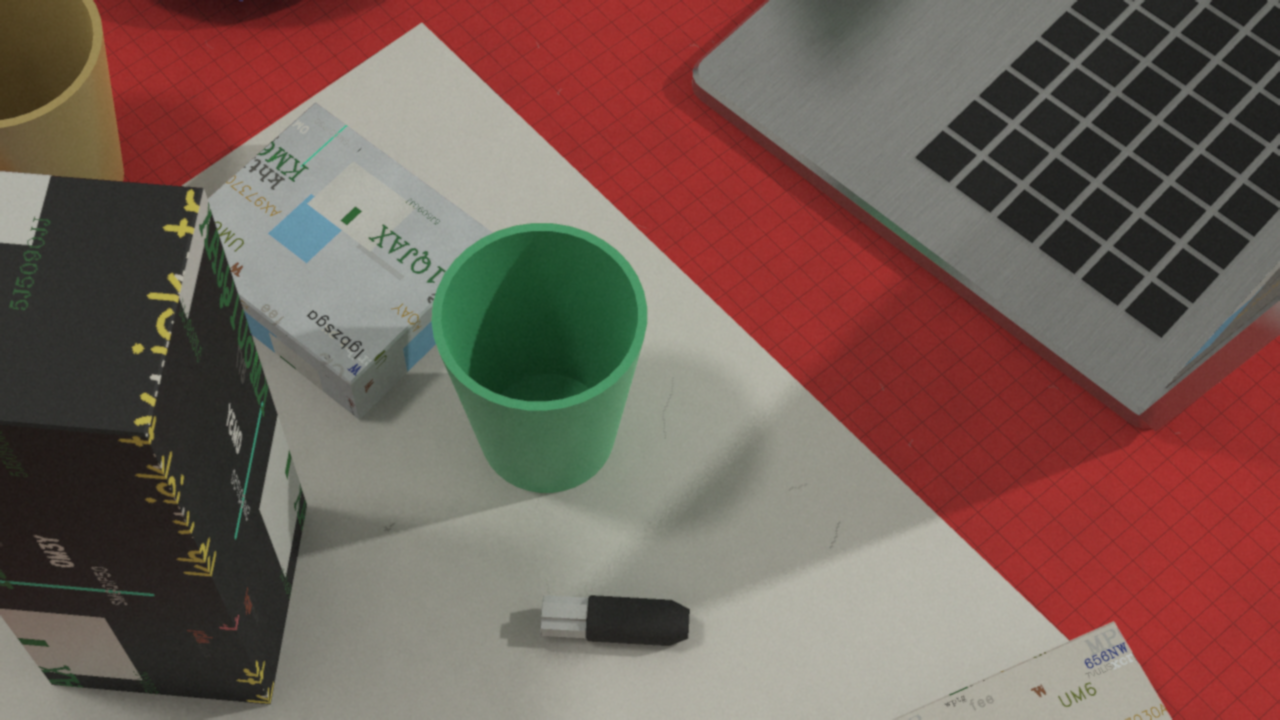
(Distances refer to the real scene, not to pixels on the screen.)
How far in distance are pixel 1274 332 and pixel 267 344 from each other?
33.9 centimetres

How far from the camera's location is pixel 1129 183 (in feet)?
2.420

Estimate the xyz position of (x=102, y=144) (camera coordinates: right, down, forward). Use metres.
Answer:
(-0.188, -0.076, 0.708)

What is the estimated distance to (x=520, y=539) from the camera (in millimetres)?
682

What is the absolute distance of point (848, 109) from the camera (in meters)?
0.753

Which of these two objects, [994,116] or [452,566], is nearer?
[452,566]

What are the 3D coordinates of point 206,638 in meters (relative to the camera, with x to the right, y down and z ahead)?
(-0.129, 0.083, 0.602)

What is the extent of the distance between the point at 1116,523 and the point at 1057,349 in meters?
0.064

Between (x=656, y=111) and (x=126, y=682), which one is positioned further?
(x=656, y=111)

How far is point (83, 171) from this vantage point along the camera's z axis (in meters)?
0.707

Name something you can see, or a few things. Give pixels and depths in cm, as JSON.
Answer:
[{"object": "box", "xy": [338, 256], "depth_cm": 70.2}, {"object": "cup", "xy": [541, 347], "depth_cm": 69.5}]

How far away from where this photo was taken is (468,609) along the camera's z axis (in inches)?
26.38

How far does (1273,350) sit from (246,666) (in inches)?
14.71

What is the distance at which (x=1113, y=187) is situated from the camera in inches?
29.01

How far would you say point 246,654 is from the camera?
61.2cm

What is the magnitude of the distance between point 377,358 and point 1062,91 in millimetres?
277

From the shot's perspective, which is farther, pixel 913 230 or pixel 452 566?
pixel 913 230

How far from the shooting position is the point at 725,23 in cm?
78.7
